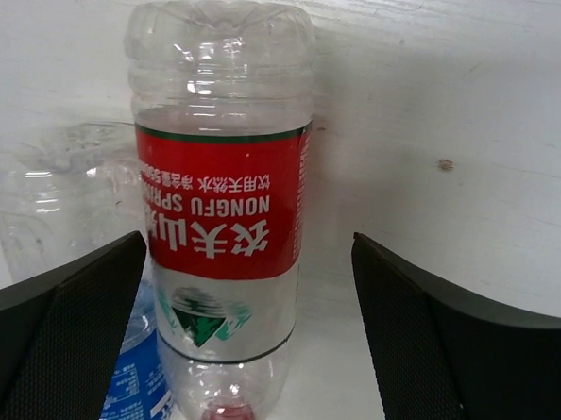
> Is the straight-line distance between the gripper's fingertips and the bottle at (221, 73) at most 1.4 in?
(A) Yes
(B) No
(B) No
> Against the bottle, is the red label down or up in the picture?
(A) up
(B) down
(B) down
